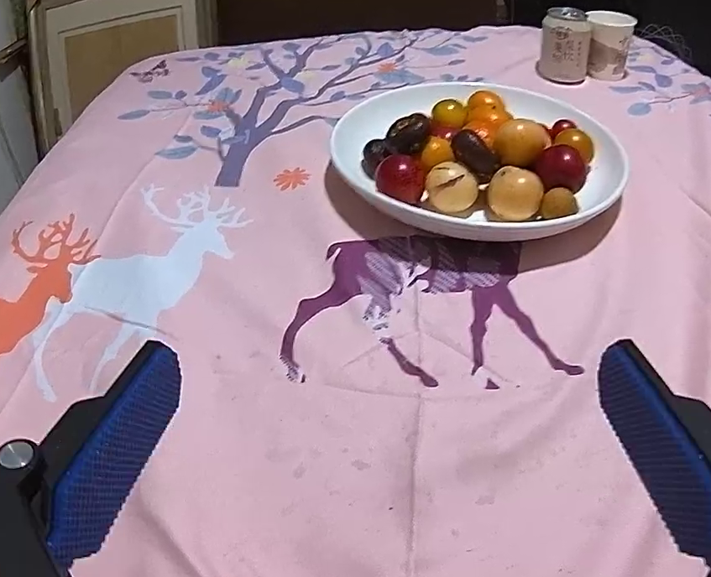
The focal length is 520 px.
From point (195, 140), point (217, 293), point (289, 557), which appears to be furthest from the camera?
point (195, 140)

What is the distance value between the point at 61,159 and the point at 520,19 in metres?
1.27

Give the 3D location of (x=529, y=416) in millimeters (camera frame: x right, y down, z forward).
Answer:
(92, 72, 264)

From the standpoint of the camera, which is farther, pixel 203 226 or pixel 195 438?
pixel 203 226

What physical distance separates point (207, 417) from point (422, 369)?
12.4 centimetres

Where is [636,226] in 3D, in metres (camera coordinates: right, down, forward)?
(0.222, -0.043, 0.365)

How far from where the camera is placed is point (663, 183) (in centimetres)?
40.6

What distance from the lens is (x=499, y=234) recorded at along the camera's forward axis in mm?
335

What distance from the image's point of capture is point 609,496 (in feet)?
0.72

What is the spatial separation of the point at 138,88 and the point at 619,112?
24.87 inches

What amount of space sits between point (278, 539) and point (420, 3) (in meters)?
1.45

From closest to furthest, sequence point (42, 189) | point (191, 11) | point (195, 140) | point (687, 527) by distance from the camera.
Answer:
point (687, 527)
point (42, 189)
point (195, 140)
point (191, 11)

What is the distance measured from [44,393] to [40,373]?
1.7 centimetres

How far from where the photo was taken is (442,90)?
504 millimetres

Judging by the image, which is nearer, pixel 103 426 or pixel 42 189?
pixel 103 426

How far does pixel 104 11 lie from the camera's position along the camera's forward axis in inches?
48.73

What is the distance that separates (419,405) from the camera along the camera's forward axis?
27.7 centimetres

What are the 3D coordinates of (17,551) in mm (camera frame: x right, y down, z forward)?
(-44, 37, 51)

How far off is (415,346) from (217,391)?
11.9 centimetres

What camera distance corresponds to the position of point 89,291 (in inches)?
13.68

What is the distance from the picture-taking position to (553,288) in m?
0.33

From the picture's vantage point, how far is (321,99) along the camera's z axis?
57.7 cm
